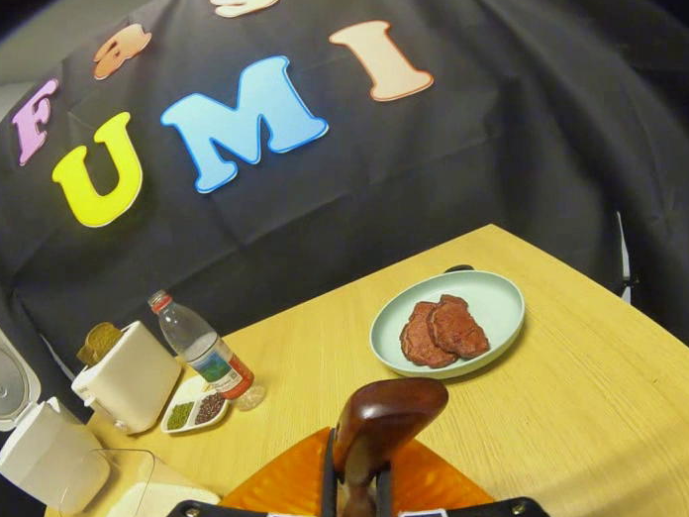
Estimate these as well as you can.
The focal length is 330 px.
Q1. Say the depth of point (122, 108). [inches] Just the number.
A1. 23.8

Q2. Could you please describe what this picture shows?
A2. A gripper with orange fingers holds a glossy dark brown object over a wooden table set with food, a bottle and a toaster, in front of a black cloth with colourful letters.

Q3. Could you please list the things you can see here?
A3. I can see a plate with two reddish-brown meat-like pieces, a plastic bottle, a white toaster with bread, a small divided dish, white containers, a gripper holding a dark brown object, and colourful letters on a black cloth.

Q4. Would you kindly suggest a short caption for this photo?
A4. Gripper at a tabletop breakfast scene

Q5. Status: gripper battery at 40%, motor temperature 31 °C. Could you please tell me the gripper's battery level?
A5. The gripper's battery level is 40%.

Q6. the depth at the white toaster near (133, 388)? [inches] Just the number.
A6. 17.1

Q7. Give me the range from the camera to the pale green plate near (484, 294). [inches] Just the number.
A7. 15.7

